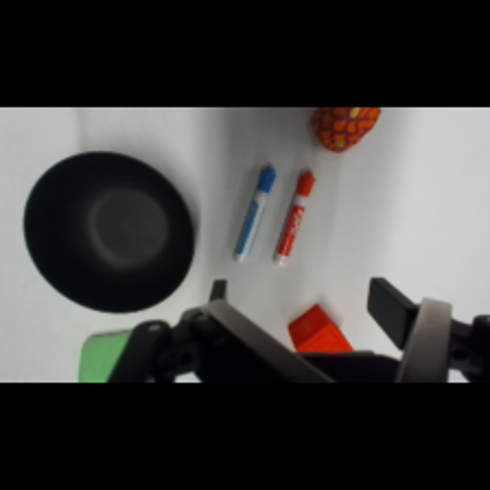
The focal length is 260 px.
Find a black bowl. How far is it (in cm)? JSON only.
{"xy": [108, 232], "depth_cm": 33.2}
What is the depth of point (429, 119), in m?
0.32
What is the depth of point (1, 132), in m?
0.30
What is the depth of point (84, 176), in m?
0.29
